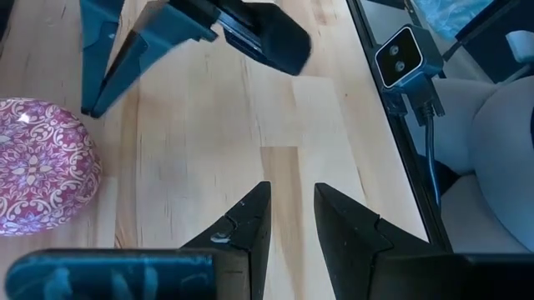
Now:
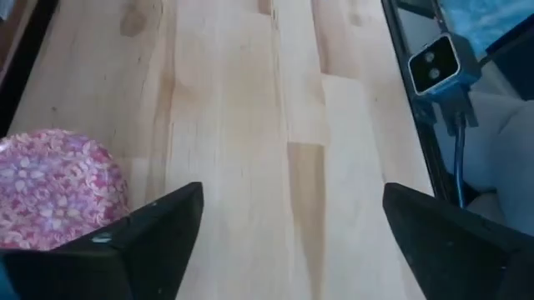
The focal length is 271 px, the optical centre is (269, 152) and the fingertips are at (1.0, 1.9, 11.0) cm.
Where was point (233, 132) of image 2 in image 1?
[204, 142]
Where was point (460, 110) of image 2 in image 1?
[426, 100]
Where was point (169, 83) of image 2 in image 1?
[135, 98]
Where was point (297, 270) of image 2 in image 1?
[278, 275]
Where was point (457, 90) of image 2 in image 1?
[423, 81]
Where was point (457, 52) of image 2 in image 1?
[419, 44]
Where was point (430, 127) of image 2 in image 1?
[401, 118]
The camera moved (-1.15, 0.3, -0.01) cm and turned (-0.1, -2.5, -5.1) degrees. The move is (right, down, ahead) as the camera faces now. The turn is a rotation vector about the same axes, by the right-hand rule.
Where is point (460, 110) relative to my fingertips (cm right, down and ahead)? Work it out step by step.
Same point in image 1: (426, 100)
Lens distortion: small
With the camera's turn undone = (426, 100) rotated by (0.1, 2.5, 5.1) degrees = (446, 113)
Disparity in x = 446 - 460 = -14 px
Pixels from centre = 446 - 269 = 177 px
Depth = (focal length * move right - pixels from centre * move ahead) / disparity = (271 * (-1.15) - 177 * (-0.01)) / (-14) = (-311.65 - (-1.77)) / (-14) = -309.88 / (-14) = 22.1 cm
Right of the camera ~ 15.8 cm
Down from the camera ~ -3.5 cm
Offset = (right, down, depth) - fingertips = (15.8, -3.5, 22.1) - (1.0, 1.9, 11.0) = (14.8, -5.4, 11.1) cm
Between the fingers? no
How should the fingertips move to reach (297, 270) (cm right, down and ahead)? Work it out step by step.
Same point in image 1: (278, 275)
Lens distortion: small
With the camera's turn undone = (278, 275) rotated by (0.1, 2.5, 5.1) degrees = (279, 275)
Disparity in x = 279 - 297 = -18 px
Pixels from centre = 279 - 269 = 10 px
Depth = (focal length * move right - pixels from centre * move ahead) / disparity = (271 * (-1.15) - 10 * (-0.01)) / (-18) = (-311.65 - (-0.1)) / (-18) = -311.55 / (-18) = 17.3 cm
Right of the camera = (x - centre x) * depth / focal length = (297 - 269) * 17.3 / 271 = 1.8 cm
Down from the camera = (y - centre y) * depth / focal length = (270 - 152) * 17.3 / 271 = 7.5 cm
Offset = (right, down, depth) - fingertips = (1.8, 7.5, 17.3) - (1.0, 1.9, 11.0) = (0.8, 5.6, 6.3) cm
Between the fingers? no
